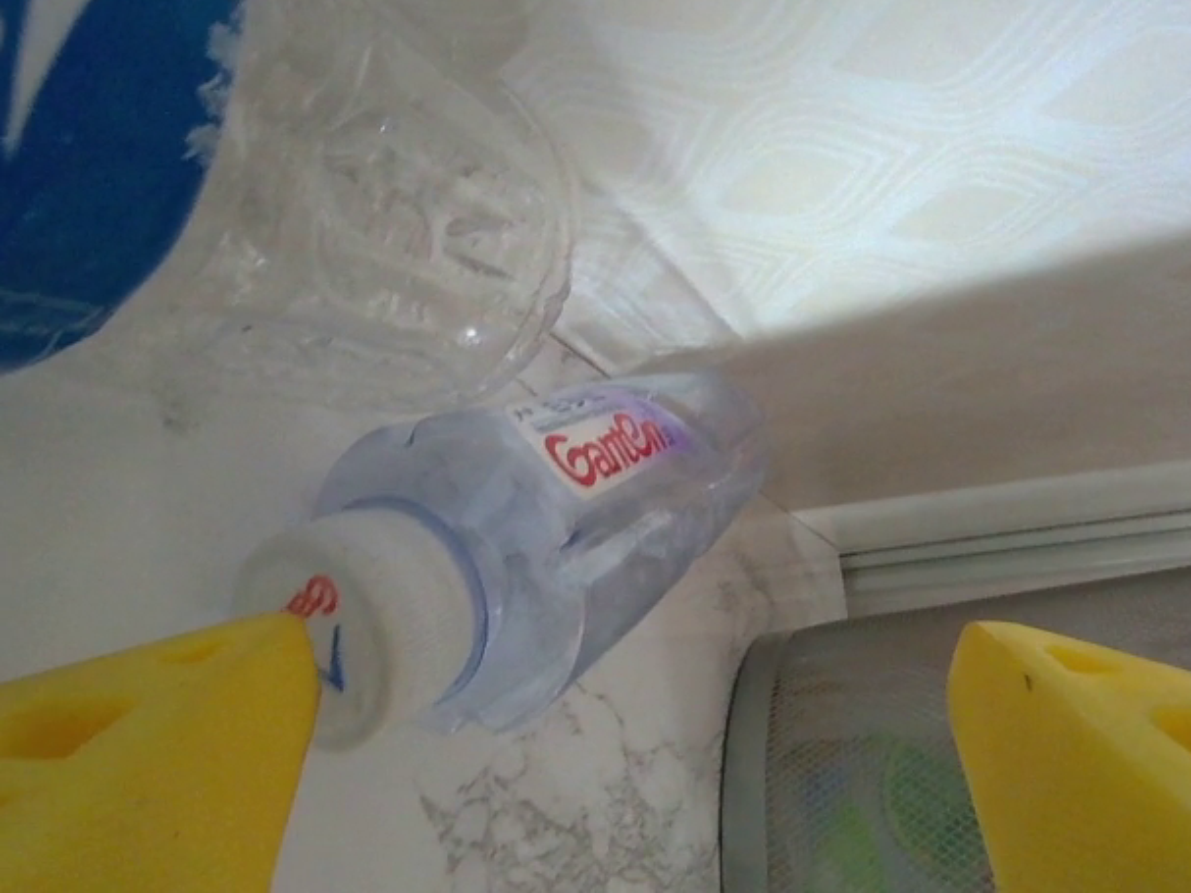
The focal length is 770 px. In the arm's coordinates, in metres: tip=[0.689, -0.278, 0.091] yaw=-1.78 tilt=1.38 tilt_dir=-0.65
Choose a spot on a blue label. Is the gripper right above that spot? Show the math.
Blue label: at (95, 157)
Where the gripper would land: (231, 701)
Error right in the picture ≈ -0.069 m
Error up in the picture ≈ 0.023 m
Picture right, in the arm's axes = (cos(yaw), sin(yaw)) = (cos(-1.78), sin(-1.78)) = (-0.208, -0.978)
Picture up, in the arm's axes = (-sin(yaw), cos(yaw)) = (0.978, -0.208)
Move = error right × picture right + error up × picture up = -0.069 × (-0.208, -0.978) + 0.023 × (0.978, -0.208) = (0.037, 0.063) m
Goal = tip + move = (0.689, -0.278) + (0.037, 0.063) = (0.726, -0.215) m
Length of the move = √(0.037² + 0.063²) = 0.073 m
Lined up (within 0.02 m)? 0.073 ≥ 0.02, so no
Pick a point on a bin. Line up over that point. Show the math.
Bin: at (844, 776)
Where the gripper would land: (231, 701)
Error right in the picture ≈ 0.225 m
Error up in the picture ≈ 0.017 m (as if seen from straight overhead; perspective puts the point's pixel below the landing spot)
Picture right, in the arm's axes = (cos(yaw), sin(yaw)) = (cos(-1.78), sin(-1.78)) = (-0.208, -0.978)
Picture up, in the arm's axes = (-sin(yaw), cos(yaw)) = (0.978, -0.208)
Move = error right × picture right + error up × picture up = 0.225 × (-0.208, -0.978) + 0.017 × (0.978, -0.208) = (-0.030, -0.224) m
Goal = tip + move = (0.689, -0.278) + (-0.030, -0.224) = (0.659, -0.502) m
Length of the move = √((-0.030)² + (-0.224)²) = 0.226 m
Lined up before moving (within 0.02 m)? 0.226 ≥ 0.02, so no
